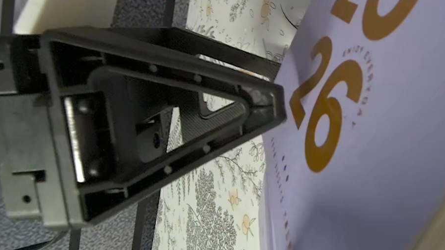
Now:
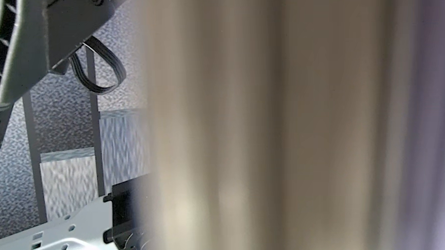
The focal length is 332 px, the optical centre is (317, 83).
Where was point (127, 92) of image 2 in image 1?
out of view
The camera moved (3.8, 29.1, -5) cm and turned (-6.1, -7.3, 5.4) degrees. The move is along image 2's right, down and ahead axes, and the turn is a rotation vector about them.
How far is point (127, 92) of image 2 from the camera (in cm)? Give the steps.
Match in image 1: out of view, so can't triangulate
Depth ≈ 62.1 cm
